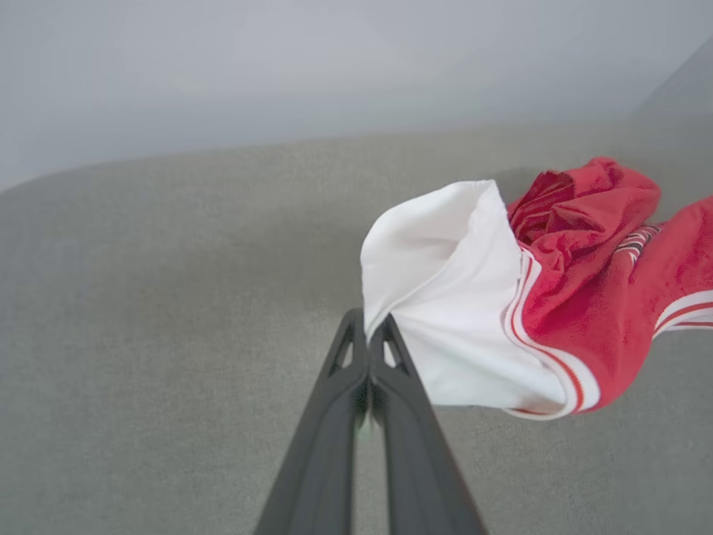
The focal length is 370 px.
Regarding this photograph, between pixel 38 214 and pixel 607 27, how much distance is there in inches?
25.50

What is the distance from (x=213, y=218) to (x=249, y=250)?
0.049 m

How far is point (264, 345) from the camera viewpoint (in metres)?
0.318

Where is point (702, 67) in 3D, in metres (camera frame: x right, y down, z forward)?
(0.491, -0.285, 0.466)

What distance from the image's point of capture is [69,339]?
0.312m

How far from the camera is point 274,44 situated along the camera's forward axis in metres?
0.390

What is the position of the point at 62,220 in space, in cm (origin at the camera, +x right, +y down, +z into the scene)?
(-27.8, -4.5, 35.1)

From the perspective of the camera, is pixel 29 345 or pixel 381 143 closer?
pixel 29 345

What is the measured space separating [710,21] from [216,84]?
1.998 feet

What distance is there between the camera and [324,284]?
1.117 ft

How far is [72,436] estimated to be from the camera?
28.8 centimetres

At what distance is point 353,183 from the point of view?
1.270 ft

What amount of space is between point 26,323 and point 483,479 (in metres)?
0.408

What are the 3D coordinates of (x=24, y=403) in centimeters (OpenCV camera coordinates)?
(-26.4, 10.8, 29.5)

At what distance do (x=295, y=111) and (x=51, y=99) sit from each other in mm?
282

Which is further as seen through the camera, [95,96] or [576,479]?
[95,96]

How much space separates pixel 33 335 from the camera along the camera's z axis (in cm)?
31.3

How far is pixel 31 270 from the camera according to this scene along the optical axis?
1.089ft

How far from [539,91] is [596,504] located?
0.492 m

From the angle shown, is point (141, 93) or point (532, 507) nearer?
point (532, 507)

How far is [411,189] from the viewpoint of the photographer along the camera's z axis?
38.8 centimetres
